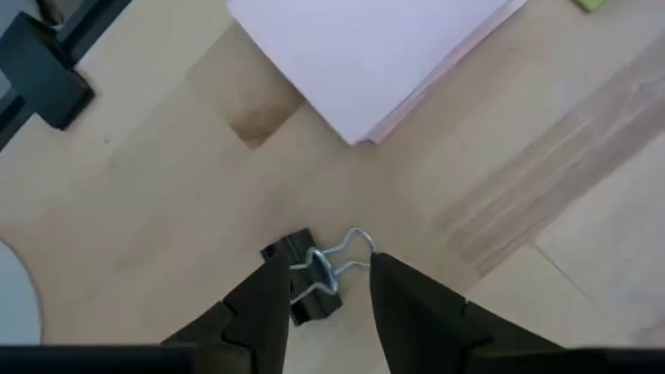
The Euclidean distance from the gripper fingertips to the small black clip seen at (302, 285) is 4.0 centimeters.
